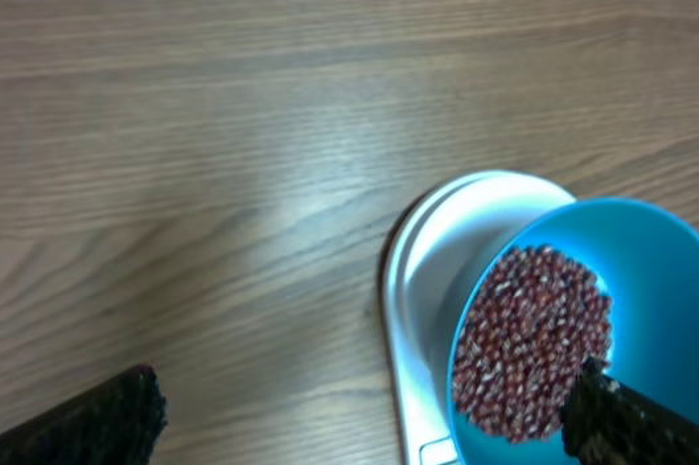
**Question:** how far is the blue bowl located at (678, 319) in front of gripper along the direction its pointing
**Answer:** around 12.4 cm

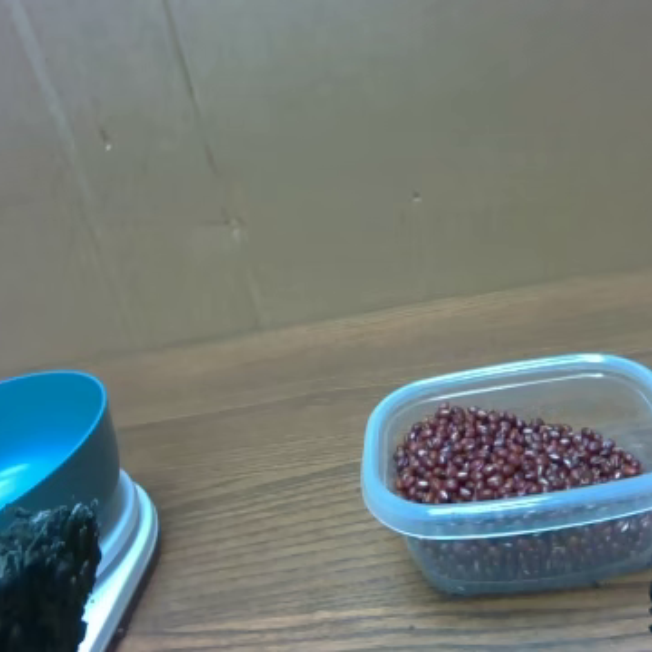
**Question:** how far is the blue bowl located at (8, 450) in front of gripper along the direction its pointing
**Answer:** around 24.7 cm

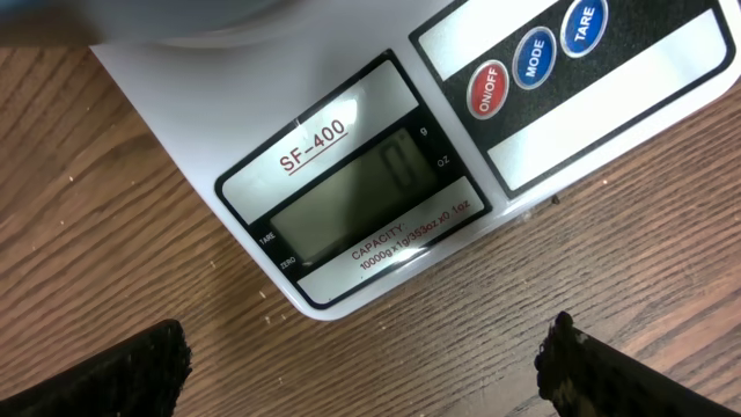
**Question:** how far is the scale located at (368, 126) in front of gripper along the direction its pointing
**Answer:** around 3.8 cm

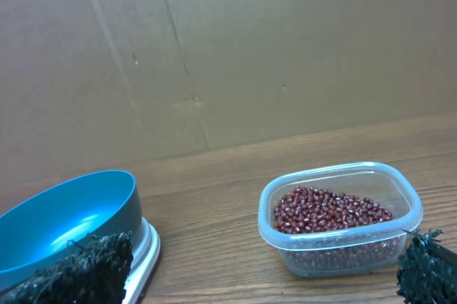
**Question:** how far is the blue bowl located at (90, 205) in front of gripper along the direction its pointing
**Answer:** around 24.9 cm

